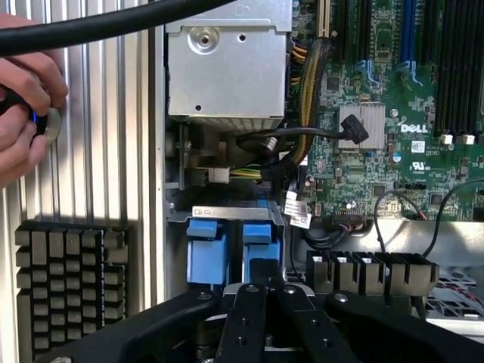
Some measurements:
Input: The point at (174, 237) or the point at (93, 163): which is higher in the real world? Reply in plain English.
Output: It's the point at (174, 237).
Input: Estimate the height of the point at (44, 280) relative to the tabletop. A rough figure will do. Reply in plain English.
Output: Its height is 0.03m.
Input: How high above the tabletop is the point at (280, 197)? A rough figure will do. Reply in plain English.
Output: It's 0.07m up.
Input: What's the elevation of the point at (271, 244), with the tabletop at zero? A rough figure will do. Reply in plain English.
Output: It's 0.16m up.
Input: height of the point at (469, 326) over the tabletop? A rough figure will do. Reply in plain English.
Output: It's 0.10m up.
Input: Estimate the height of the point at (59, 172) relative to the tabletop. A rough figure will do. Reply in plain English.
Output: It's 0.00m up.
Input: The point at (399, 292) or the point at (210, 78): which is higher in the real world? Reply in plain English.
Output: It's the point at (210, 78).
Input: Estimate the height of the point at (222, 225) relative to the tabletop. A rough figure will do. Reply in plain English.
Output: It's 0.15m up.
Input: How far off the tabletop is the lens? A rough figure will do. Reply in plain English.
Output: It's 0.33m up.
